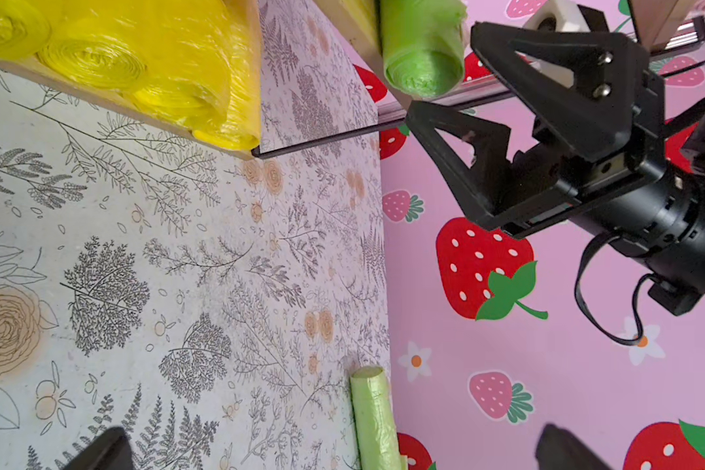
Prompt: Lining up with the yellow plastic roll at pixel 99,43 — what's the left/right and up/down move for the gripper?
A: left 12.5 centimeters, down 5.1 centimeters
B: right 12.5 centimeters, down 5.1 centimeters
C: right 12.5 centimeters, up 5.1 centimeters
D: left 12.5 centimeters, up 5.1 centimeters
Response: D

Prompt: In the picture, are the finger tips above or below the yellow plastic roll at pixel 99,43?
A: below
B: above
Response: A

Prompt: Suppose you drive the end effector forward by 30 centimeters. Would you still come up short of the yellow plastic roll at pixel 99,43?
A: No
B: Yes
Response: A

